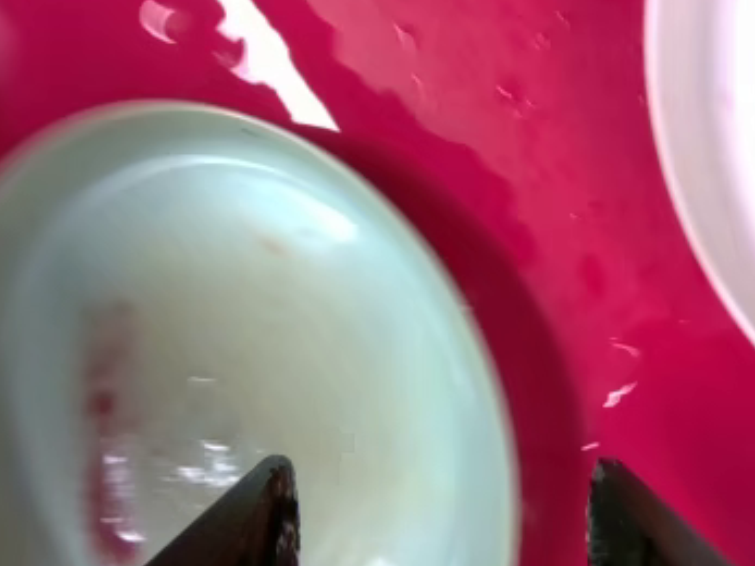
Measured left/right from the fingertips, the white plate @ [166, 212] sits 8 centimetres left.
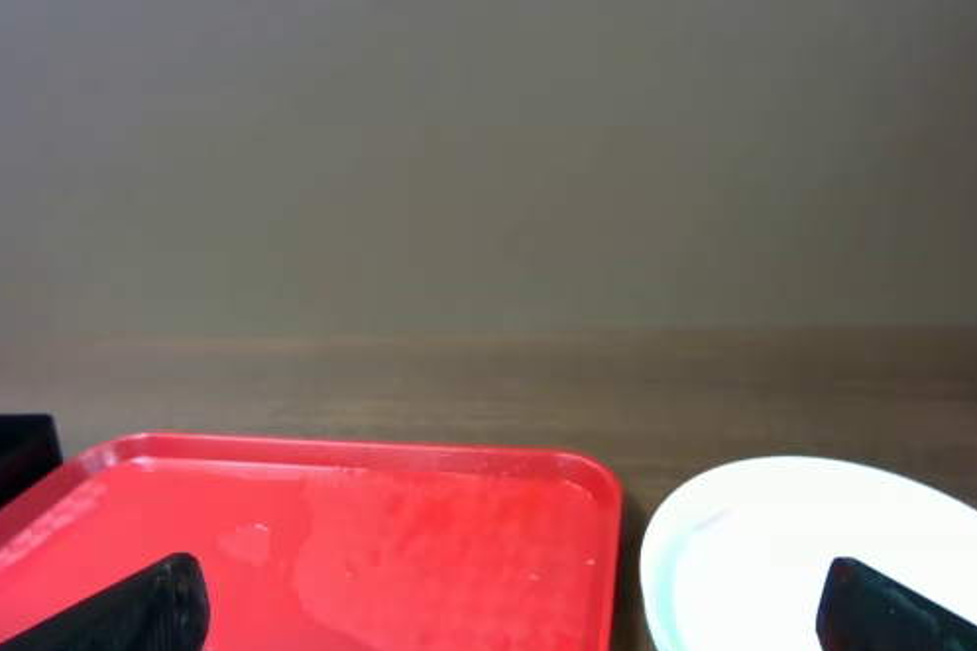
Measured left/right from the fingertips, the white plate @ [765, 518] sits 14 centimetres right.
